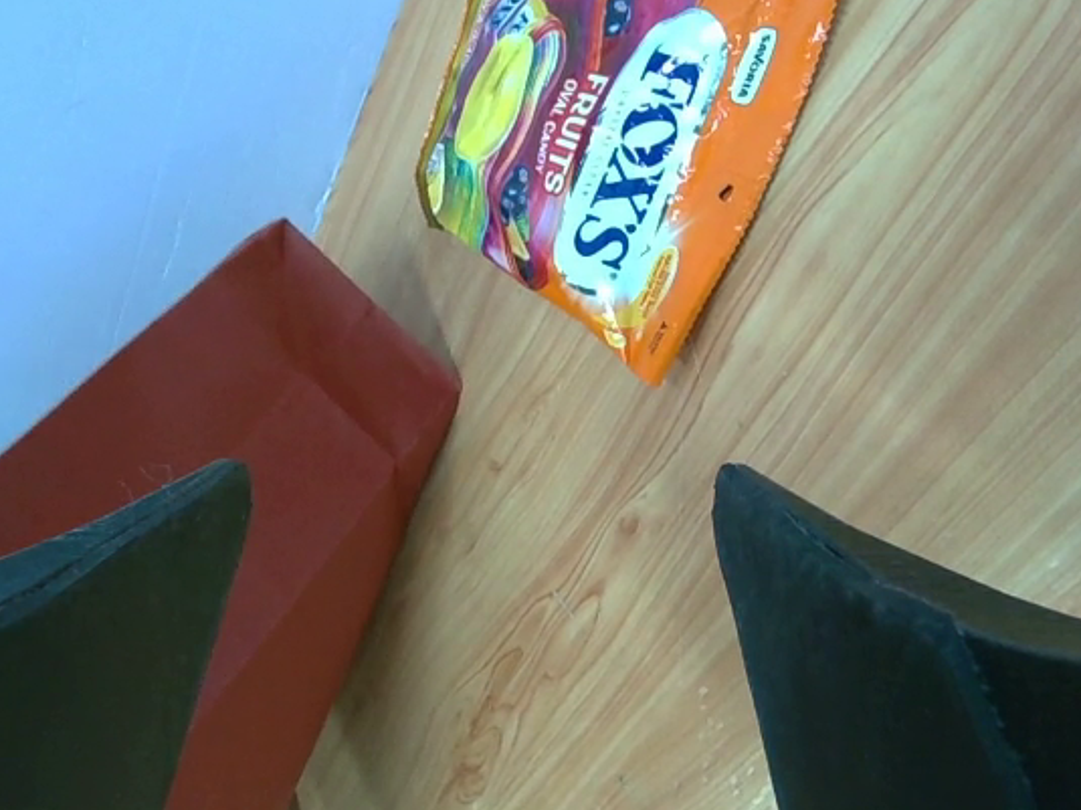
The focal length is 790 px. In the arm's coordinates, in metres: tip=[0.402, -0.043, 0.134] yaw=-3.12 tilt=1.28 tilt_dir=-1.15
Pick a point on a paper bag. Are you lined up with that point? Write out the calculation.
Paper bag: pixel (277, 370)
Going straight down, the gripper lands at: (830, 505)
Offset right in the picture: about -0.193 m
Offset up in the picture: about 0.061 m
Picture right, in the arm's axes = (cos(yaw), sin(yaw)) = (cos(-3.12), sin(-3.12)) = (-1.000, -0.022)
Picture up, in the arm's axes = (-sin(yaw), cos(yaw)) = (0.022, -1.000)
Move = offset right * picture right + offset up * picture up = -0.193 * (-1.000, -0.022) + 0.061 * (0.022, -1.000) = (0.194, -0.057) m
New position = tip + move = (0.402, -0.043) + (0.194, -0.057) = (0.596, -0.100) m
Distance to move = sqrt(0.194^2 + (-0.057)^2) = 0.202 m
Lined up (within 0.02 m)? 0.202 >= 0.02, so no
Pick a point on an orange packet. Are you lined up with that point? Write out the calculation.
Orange packet: pixel (619, 104)
Going straight down, the gripper lands at: (830, 505)
Offset right in the picture: about -0.048 m
Offset up in the picture: about 0.137 m
Picture right, in the arm's axes = (cos(yaw), sin(yaw)) = (cos(-3.12), sin(-3.12)) = (-1.000, -0.022)
Picture up, in the arm's axes = (-sin(yaw), cos(yaw)) = (0.022, -1.000)
Move = offset right * picture right + offset up * picture up = -0.048 * (-1.000, -0.022) + 0.137 * (0.022, -1.000) = (0.051, -0.136) m
New position = tip + move = (0.402, -0.043) + (0.051, -0.136) = (0.453, -0.179) m
Distance to move = sqrt(0.051^2 + (-0.136)^2) = 0.145 m
Lined up (within 0.02 m)? 0.145 >= 0.02, so no
